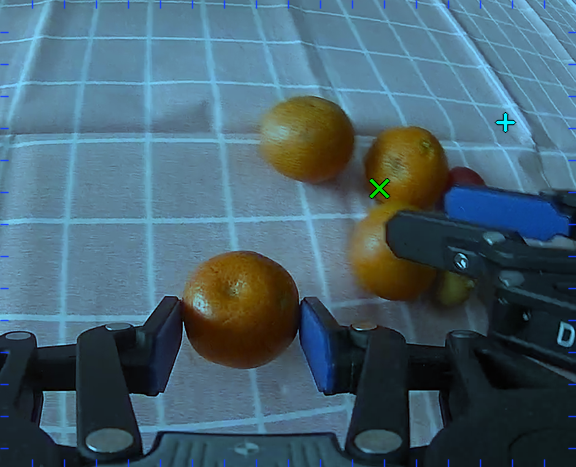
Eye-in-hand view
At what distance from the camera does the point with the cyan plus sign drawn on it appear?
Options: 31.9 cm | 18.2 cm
31.9 cm
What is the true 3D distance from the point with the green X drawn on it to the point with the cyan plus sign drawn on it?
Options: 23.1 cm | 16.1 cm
16.1 cm
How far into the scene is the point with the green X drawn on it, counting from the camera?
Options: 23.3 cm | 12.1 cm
23.3 cm
